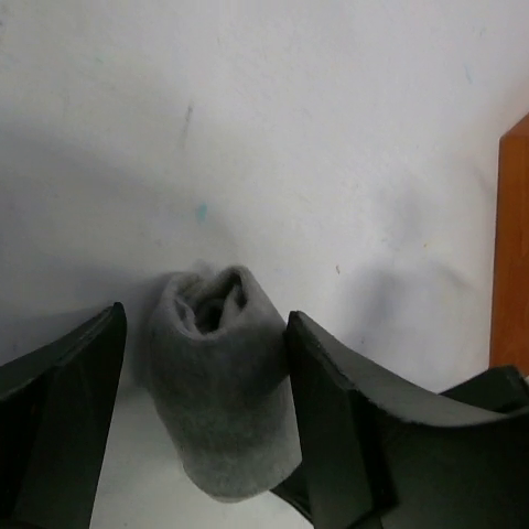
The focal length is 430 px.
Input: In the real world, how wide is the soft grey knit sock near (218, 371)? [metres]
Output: 0.046
